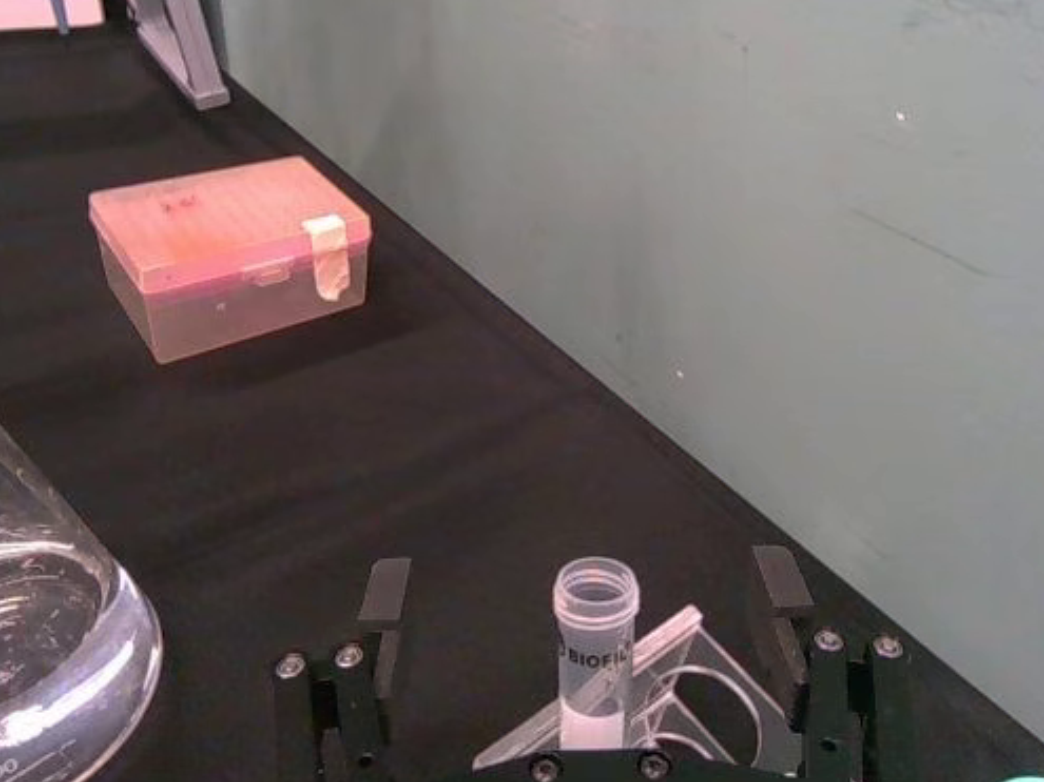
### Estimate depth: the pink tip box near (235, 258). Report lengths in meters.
0.384 m

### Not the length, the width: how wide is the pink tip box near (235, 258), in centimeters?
13.3 cm

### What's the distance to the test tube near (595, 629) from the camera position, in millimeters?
172 mm

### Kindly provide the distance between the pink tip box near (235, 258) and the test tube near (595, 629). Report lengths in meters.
0.276 m

